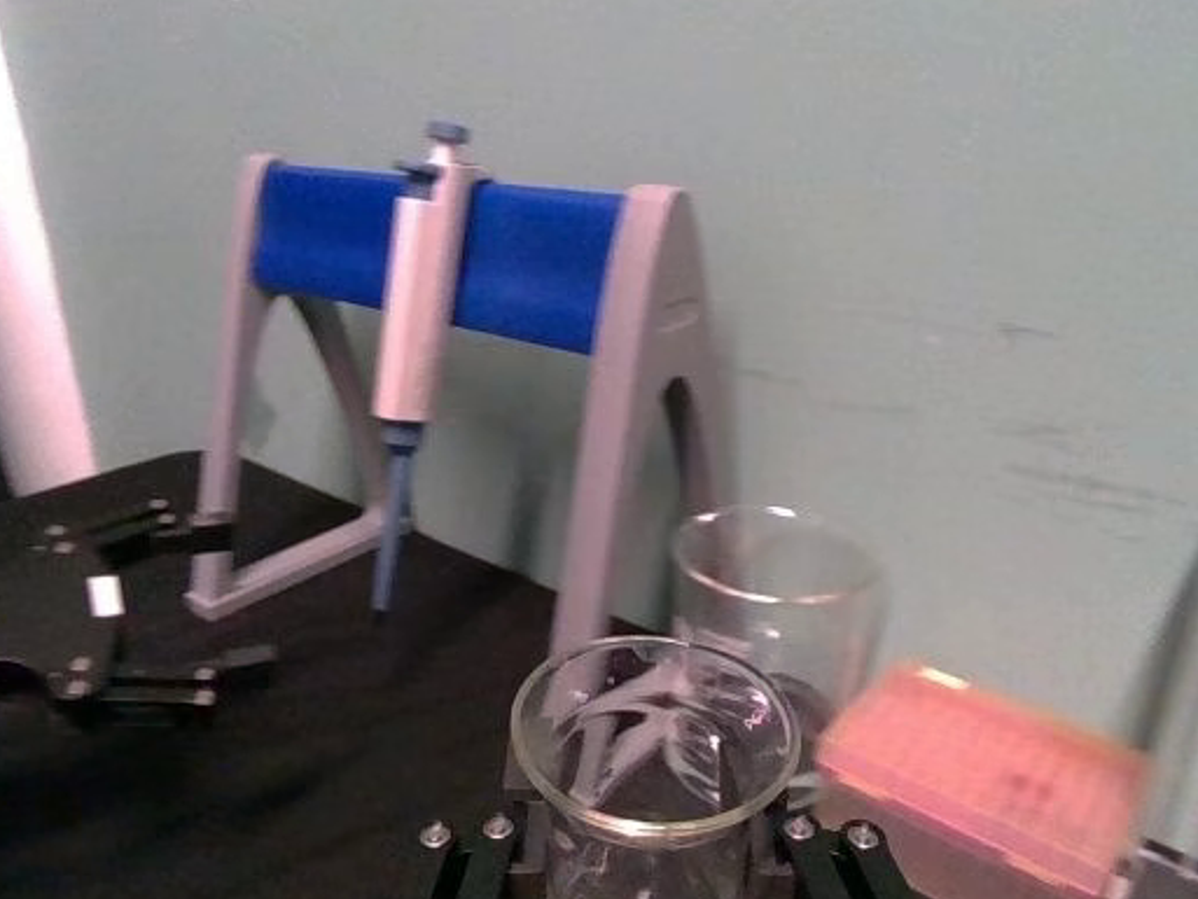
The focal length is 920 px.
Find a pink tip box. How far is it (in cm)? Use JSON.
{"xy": [1007, 809], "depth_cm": 35.6}
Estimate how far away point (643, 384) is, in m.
0.381
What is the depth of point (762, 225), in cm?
44.1
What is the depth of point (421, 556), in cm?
64.9
